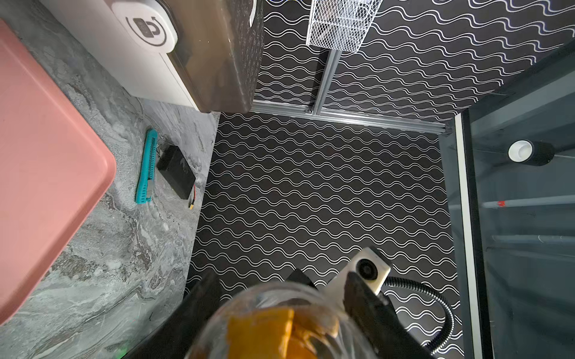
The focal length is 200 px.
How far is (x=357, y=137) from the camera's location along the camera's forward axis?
2.839 ft

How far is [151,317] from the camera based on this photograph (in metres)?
0.508

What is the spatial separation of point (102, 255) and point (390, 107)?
0.927 meters

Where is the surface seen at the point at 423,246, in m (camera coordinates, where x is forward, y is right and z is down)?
(0.732, 0.510, 0.261)

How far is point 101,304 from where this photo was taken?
1.143ft

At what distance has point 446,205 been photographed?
30.51 inches

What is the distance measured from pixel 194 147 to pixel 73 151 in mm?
353

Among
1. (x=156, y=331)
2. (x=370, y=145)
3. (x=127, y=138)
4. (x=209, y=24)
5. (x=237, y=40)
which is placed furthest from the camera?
(x=370, y=145)

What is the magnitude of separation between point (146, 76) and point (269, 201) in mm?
570

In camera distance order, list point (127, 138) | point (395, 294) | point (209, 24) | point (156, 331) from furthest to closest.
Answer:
point (395, 294), point (127, 138), point (209, 24), point (156, 331)

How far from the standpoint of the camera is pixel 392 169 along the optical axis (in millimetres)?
823

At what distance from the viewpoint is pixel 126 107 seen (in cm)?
35.0

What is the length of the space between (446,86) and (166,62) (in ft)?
2.644

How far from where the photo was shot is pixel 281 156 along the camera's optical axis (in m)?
0.836

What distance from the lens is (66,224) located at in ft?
0.891

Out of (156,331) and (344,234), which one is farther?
(344,234)

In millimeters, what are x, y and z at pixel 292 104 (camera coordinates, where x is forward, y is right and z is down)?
(847, 41, -257)

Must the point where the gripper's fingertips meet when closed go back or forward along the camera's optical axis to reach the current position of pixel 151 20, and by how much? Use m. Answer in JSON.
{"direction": "forward", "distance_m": 0.098}

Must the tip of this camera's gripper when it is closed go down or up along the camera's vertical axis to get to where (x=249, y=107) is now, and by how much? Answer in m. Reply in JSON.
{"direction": "up", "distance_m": 0.147}

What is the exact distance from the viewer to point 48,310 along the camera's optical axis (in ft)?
0.875

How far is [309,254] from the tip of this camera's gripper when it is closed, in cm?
69.4

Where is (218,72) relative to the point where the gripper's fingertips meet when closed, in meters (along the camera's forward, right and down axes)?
(0.166, -0.083, -0.169)

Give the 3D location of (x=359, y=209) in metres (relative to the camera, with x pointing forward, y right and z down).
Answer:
(0.776, 0.297, 0.142)

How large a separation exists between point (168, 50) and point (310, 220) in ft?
2.187

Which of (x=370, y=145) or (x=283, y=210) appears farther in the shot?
(x=370, y=145)

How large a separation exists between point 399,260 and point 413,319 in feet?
0.559

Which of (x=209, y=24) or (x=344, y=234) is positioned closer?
(x=209, y=24)
